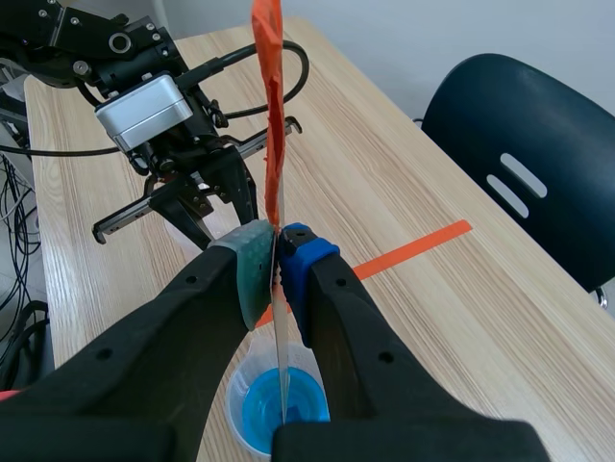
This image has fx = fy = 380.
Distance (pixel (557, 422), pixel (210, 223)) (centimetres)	46.7
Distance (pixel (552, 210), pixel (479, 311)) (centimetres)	26.7
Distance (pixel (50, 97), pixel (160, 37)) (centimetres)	59.0
